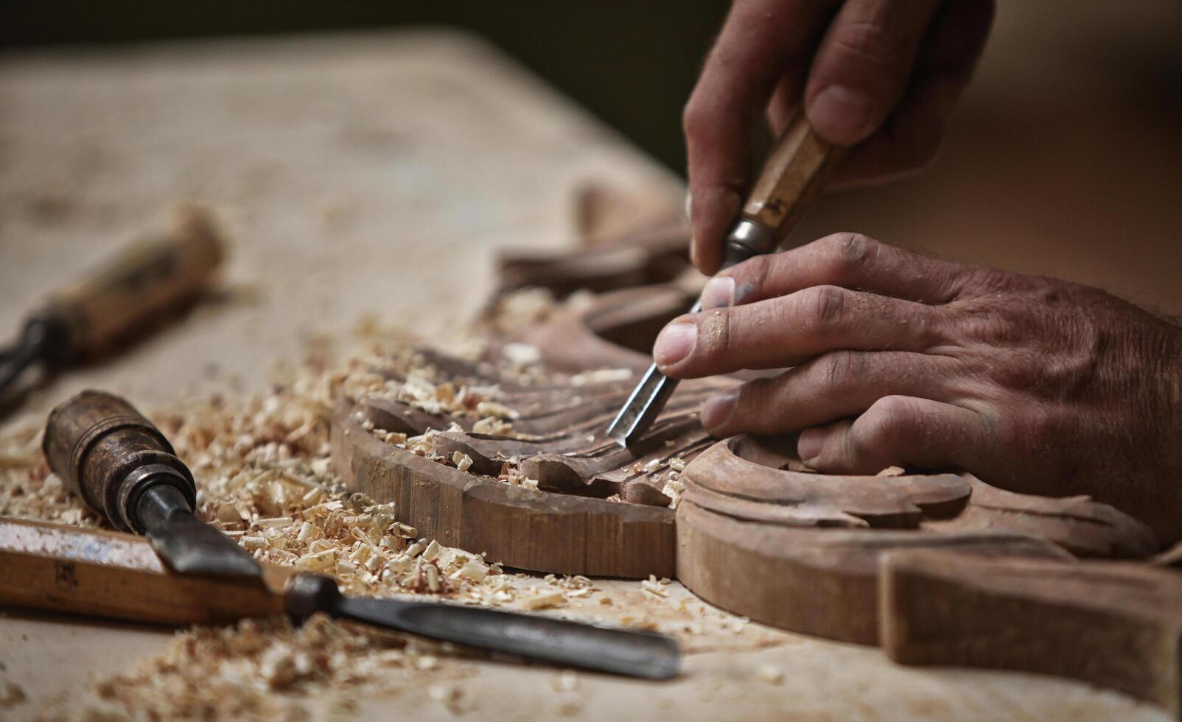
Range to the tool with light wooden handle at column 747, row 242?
54.3 cm

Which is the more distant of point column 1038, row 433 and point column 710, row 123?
point column 710, row 123

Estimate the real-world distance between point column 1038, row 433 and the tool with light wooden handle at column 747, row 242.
12.0 cm

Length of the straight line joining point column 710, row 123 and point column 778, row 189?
5.4 cm

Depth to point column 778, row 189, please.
54.5 cm

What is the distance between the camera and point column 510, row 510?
48.4 cm

